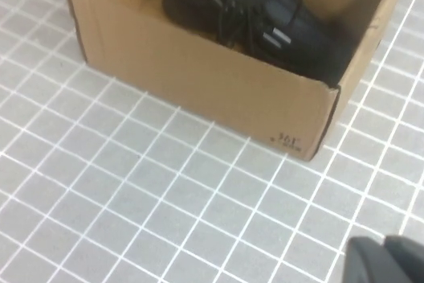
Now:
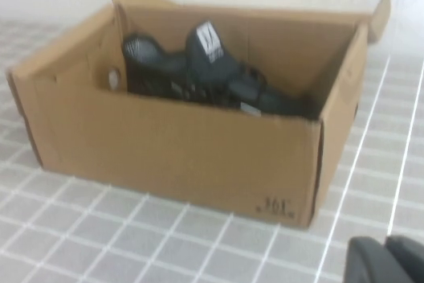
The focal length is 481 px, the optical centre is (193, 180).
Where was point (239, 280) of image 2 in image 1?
[247, 200]
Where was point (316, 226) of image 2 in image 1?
[317, 159]
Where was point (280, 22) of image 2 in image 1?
out of view
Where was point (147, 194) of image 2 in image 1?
[179, 107]
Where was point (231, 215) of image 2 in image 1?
[248, 139]
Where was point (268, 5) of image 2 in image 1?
out of view
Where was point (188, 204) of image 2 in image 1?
[213, 123]
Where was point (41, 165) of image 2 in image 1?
[86, 60]
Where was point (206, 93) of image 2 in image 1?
[244, 12]
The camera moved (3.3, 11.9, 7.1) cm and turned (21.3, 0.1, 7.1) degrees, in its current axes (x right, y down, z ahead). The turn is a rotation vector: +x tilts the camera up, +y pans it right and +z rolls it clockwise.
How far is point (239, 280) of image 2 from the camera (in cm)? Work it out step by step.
Same point in image 1: (247, 200)
Lens distortion: small
Corrected for the turn = (247, 200) rotated by (-21.3, -0.1, -7.1) degrees = (265, 383)
Shift in y = 383 − 280 = 103 px
Pixels from centre = 383 − 180 = 203 px
Depth = (focal length × move down − pixels from centre × move ahead) ÷ shift = (481 × 11.9 − 203 × 7.1) ÷ 103 = (5723.9 − 1441.3) ÷ 103 = 4282.6 ÷ 103 = 41.6 cm
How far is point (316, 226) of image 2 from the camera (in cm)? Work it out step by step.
Same point in image 1: (317, 159)
Lens distortion: small
Corrected for the turn = (317, 159) rotated by (-21.3, -0.1, -7.1) degrees = (330, 327)
Shift in y = 327 − 226 = 101 px
Pixels from centre = 327 − 180 = 147 px
Depth = (focal length × move down − pixels from centre × move ahead) ÷ shift = (481 × 11.9 − 147 × 7.1) ÷ 101 = (5723.9 − 1043.7) ÷ 101 = 4680.2 ÷ 101 = 46.3 cm
